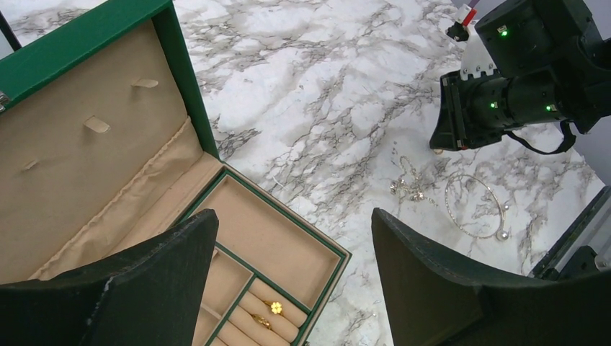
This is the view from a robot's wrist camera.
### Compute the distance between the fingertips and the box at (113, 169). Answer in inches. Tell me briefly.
The box at (113, 169) sits 6.3 inches from the gripper's fingertips.

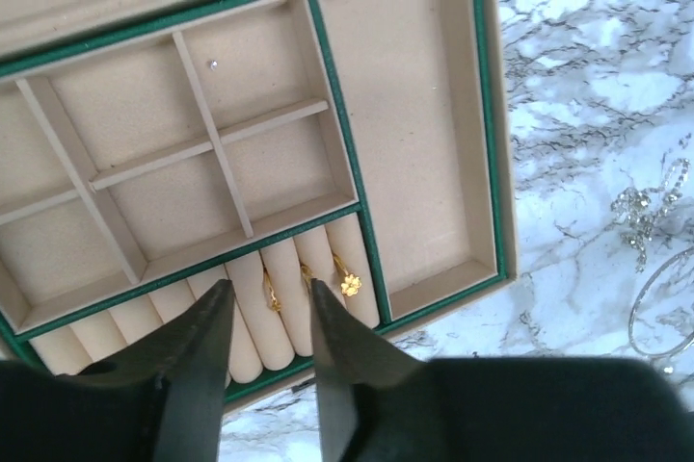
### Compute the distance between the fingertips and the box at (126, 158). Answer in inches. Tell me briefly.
The box sits 3.0 inches from the gripper's fingertips.

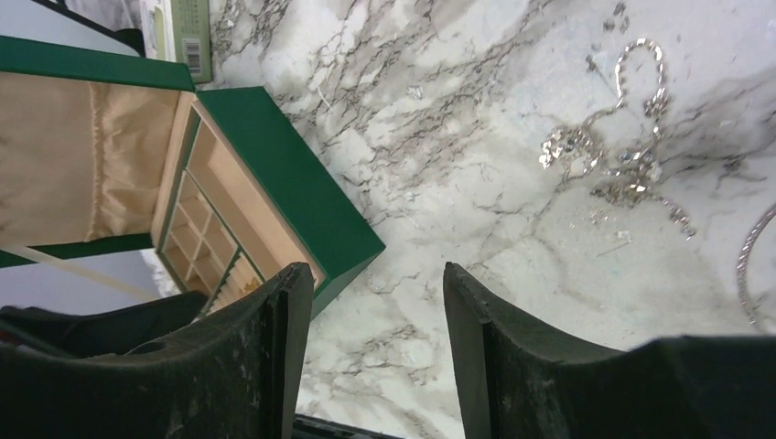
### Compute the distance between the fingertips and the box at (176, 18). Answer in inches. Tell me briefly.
The box at (176, 18) sits 12.2 inches from the gripper's fingertips.

